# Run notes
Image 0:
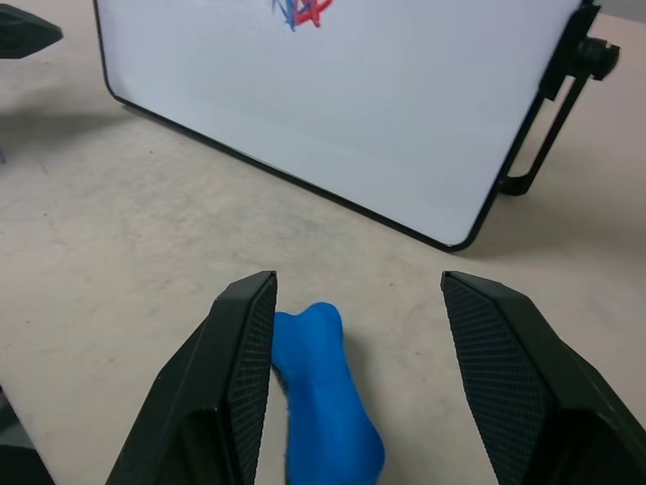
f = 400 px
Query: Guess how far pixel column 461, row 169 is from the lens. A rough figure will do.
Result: 20 centimetres
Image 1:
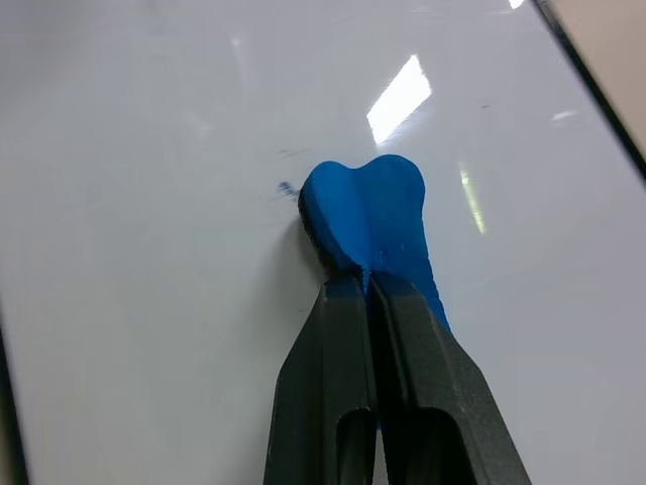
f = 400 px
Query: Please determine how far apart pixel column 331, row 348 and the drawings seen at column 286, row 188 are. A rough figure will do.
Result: 7 centimetres
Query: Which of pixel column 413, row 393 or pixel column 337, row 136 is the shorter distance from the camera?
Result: pixel column 413, row 393
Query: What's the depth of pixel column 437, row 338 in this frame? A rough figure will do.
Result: 7 centimetres
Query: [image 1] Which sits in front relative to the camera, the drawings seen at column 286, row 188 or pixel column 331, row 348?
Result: pixel column 331, row 348
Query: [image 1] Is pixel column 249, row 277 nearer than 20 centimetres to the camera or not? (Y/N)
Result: Y
